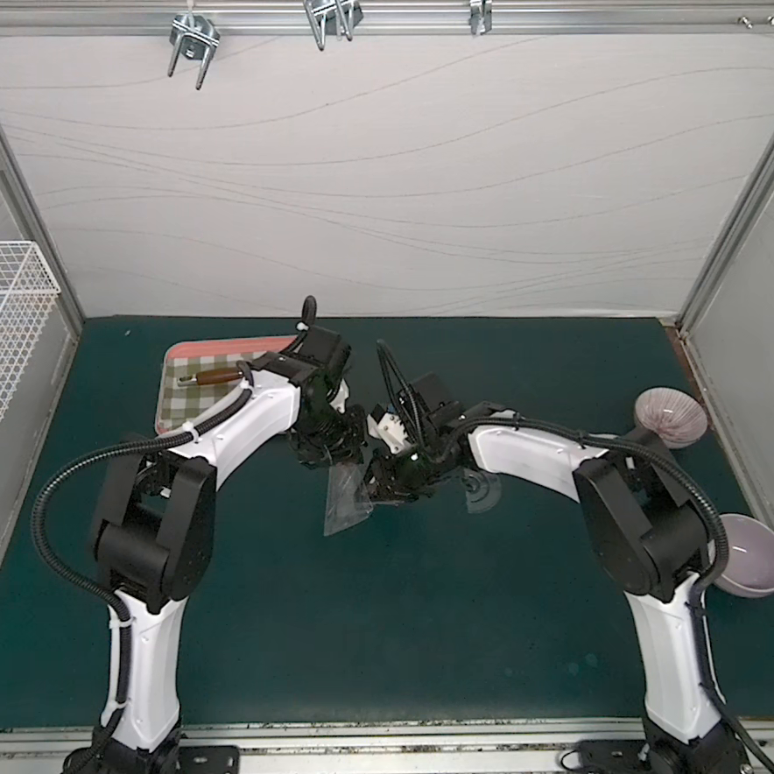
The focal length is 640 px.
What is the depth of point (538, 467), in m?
0.66
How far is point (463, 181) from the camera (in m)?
1.03
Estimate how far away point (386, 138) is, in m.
0.99
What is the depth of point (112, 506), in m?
0.55
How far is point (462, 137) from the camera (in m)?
0.99
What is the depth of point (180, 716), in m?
0.68
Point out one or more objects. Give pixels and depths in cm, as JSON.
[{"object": "purple patterned bowl", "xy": [677, 419], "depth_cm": 106.5}]
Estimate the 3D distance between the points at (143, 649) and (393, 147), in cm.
77.4
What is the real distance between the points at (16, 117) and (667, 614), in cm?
105.1
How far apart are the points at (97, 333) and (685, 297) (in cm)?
113.0
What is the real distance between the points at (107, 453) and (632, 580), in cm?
46.2
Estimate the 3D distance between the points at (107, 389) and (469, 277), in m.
0.69
